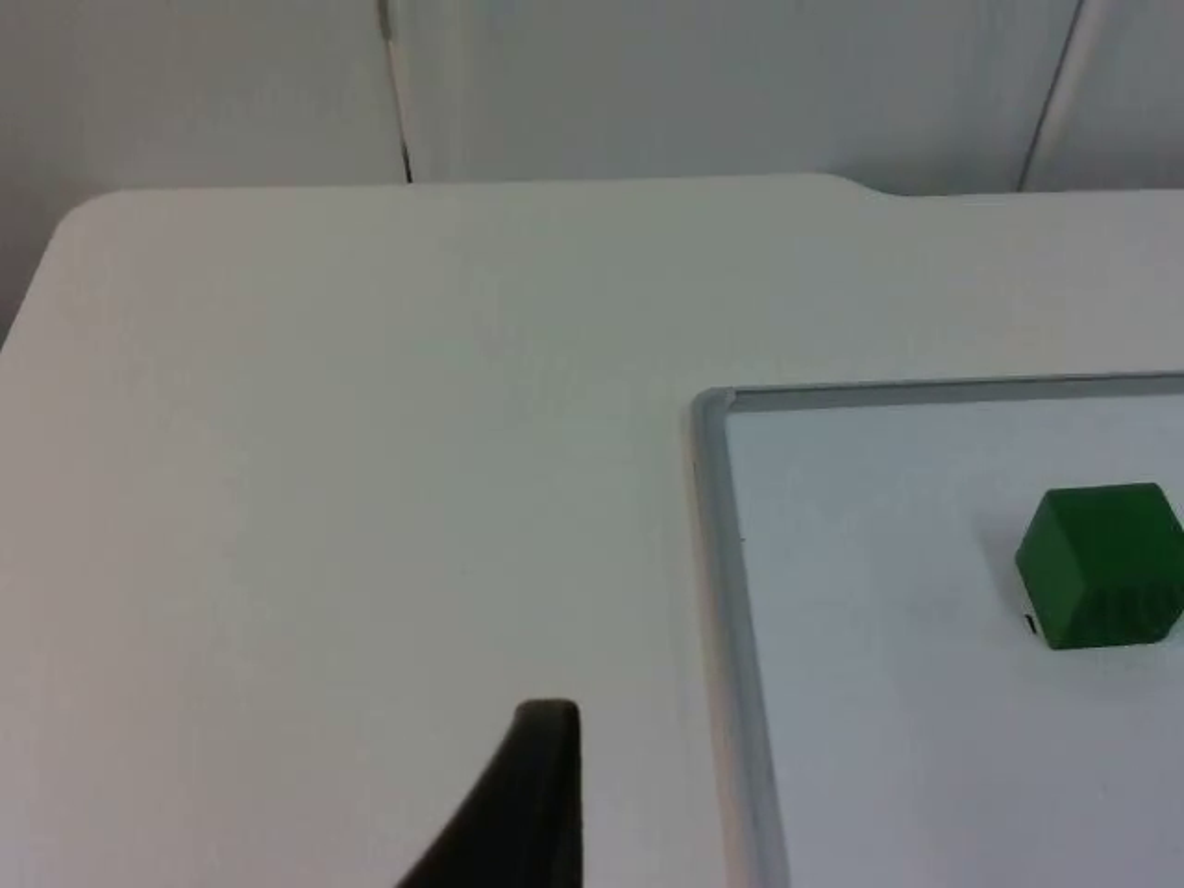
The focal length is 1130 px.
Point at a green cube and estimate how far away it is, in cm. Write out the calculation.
Location: (1101, 567)
Edge pixels: (1095, 487), (1105, 646)
Size in pixels = √((1105 - 1095)² + (646 - 487)²) = 159 px
Real size ≈ 6.7 cm
Distance from the camera = focal length × real size / size in pixels = 1130 × 6.7 / 159 = 47.6 cm
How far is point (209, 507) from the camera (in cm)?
54.8
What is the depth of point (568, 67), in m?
0.671
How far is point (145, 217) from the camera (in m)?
0.700
